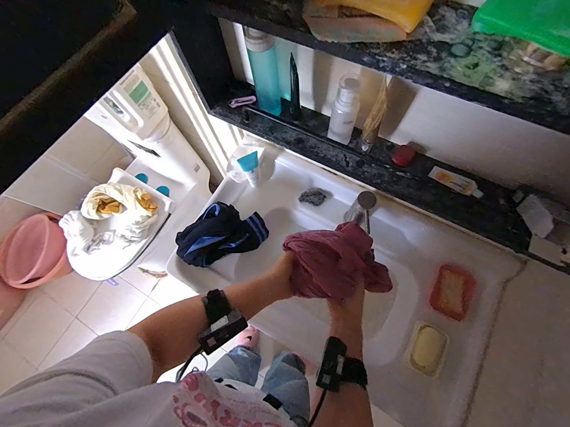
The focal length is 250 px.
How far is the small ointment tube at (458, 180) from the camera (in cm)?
43.0
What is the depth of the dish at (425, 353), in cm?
61.3
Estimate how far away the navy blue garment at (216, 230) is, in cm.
70.1
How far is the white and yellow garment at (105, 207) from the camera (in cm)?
107.0
